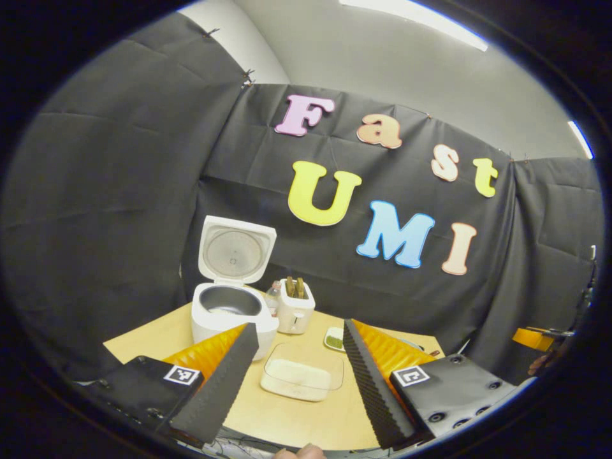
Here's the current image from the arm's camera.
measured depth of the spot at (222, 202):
105.9 cm
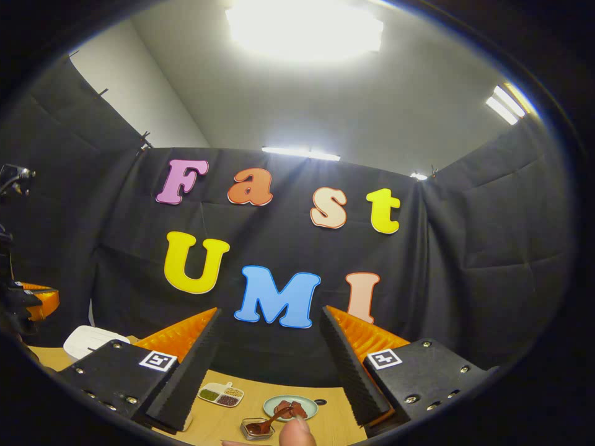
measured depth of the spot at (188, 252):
82.1 cm
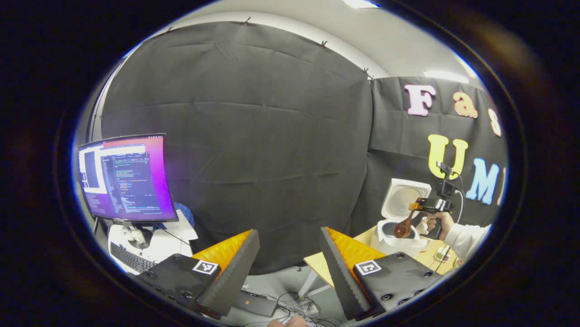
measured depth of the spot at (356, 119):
102.7 cm
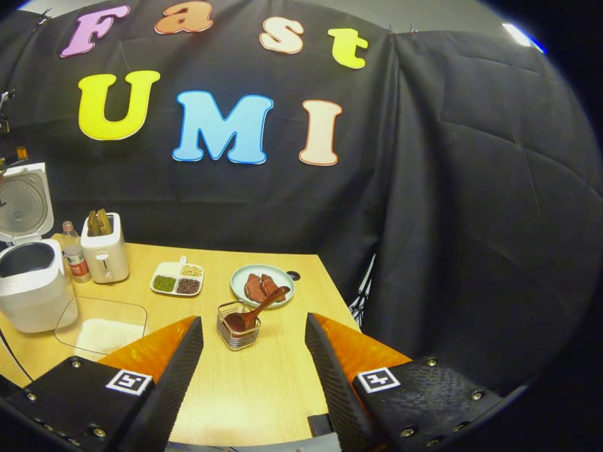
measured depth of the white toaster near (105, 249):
47.6 cm
